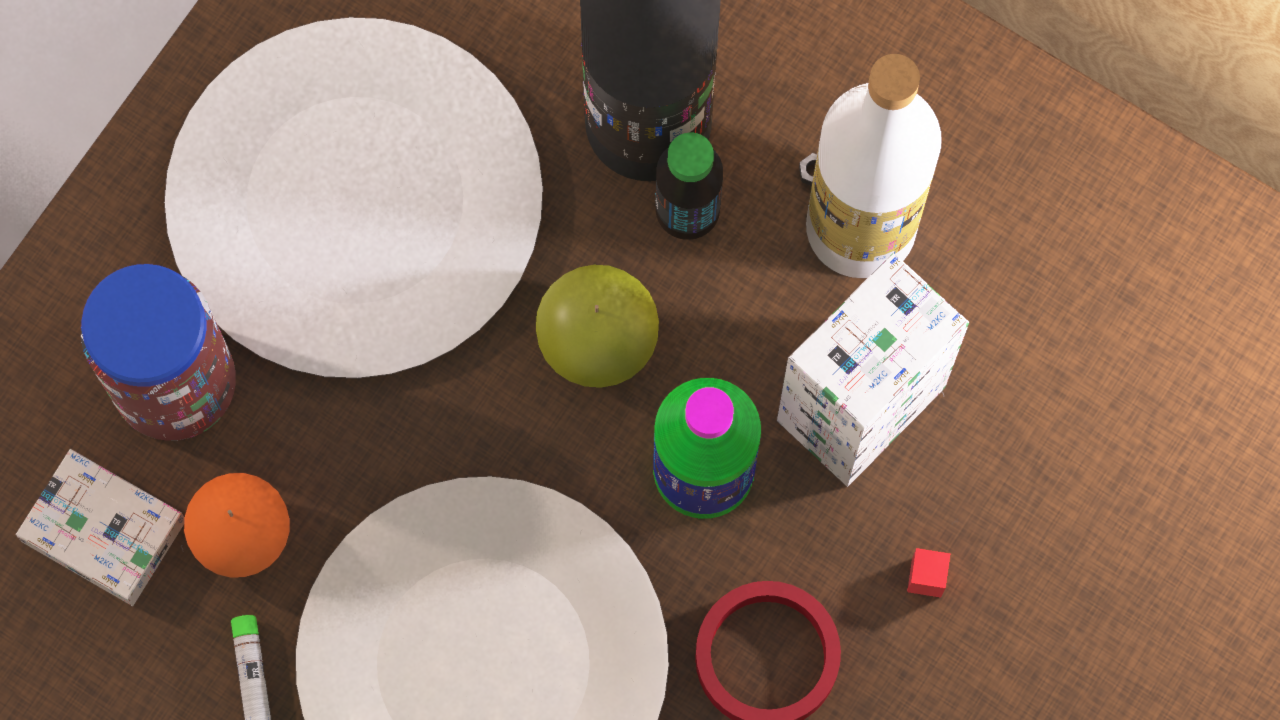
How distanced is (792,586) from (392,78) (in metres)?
0.452

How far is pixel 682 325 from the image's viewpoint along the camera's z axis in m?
2.265

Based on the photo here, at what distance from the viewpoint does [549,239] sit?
228.0cm

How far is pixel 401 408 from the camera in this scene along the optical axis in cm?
224.9

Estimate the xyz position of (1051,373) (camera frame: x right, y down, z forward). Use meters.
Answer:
(0.280, 0.009, 2.257)

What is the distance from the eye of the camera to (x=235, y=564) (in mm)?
2172

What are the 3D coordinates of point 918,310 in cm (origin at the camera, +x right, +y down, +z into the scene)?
(17.6, -3.1, 209.4)

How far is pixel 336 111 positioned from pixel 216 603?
1.156 ft

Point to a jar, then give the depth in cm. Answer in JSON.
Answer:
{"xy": [158, 352], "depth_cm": 210.1}

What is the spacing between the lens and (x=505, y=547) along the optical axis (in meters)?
2.218

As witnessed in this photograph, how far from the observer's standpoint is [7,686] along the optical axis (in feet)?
7.219

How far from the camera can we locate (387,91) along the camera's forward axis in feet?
7.549

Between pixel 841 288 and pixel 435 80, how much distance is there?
316mm

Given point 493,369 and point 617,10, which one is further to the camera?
point 493,369

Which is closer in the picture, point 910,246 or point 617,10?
point 617,10

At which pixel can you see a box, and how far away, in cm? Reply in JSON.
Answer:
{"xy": [870, 369], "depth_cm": 208.4}

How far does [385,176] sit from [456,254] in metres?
0.075

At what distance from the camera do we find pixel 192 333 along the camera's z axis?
6.903 ft
